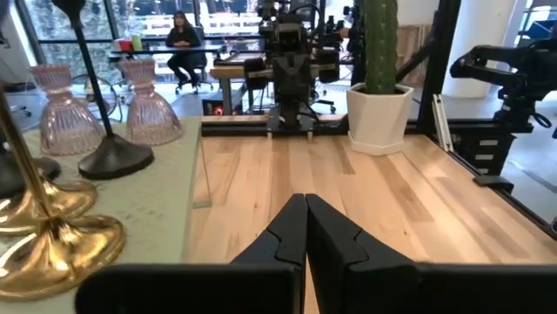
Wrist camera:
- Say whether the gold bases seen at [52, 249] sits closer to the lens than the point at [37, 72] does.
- Yes.
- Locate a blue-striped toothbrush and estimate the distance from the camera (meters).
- Not found.
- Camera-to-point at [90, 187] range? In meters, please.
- 0.246 meters.
